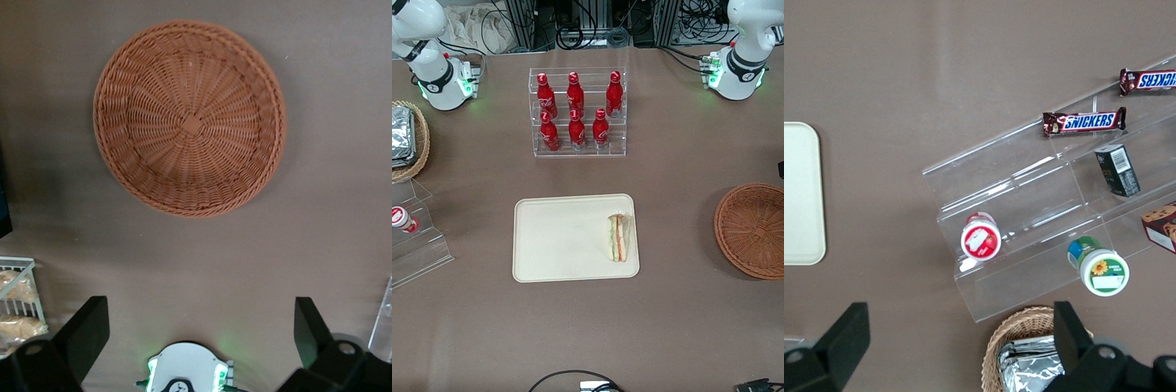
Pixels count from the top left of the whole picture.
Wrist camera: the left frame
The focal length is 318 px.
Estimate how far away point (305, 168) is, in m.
0.546
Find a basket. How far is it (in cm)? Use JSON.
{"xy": [190, 117], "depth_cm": 50.7}
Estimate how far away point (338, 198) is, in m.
0.564
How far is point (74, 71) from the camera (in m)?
0.505
